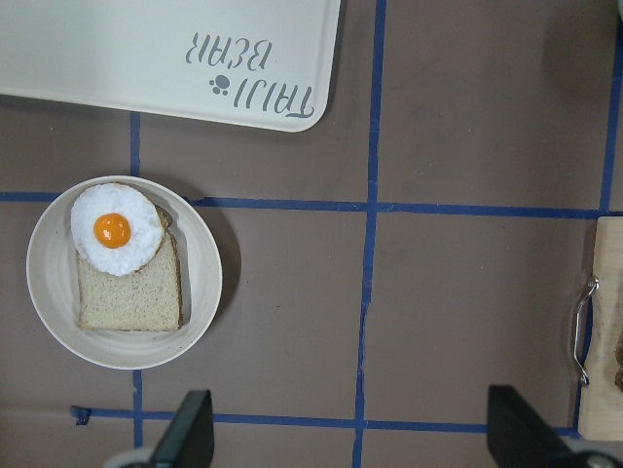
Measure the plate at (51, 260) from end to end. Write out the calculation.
Actual span ~ 19.9 cm
Endpoints: (26, 273), (221, 273)
Apparent span = 221 - 26 = 195 px
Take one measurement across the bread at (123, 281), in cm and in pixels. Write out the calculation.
Actual span ~ 10.5 cm
Endpoints: (79, 283), (179, 279)
Apparent span = sqrt((179 - 79)**2 + (283 - 279)**2) = 100 px
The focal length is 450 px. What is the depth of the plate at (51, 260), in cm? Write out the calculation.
Depth = focal length * actual span / apparent span = 450 * 19.9 / 195 = 45.9 cm
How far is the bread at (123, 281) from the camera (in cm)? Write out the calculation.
Depth = focal length * actual span / apparent span = 450 * 10.5 / 100 = 47.2 cm
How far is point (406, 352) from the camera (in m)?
0.482
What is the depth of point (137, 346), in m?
0.479
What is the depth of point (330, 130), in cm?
45.4
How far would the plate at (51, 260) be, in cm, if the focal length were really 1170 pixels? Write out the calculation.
Depth = focal length * actual span / apparent span = 1170 * 19.9 / 195 = 119.4 cm
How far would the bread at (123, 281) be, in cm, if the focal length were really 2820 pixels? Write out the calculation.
Depth = focal length * actual span / apparent span = 2820 * 10.5 / 100 = 296.1 cm
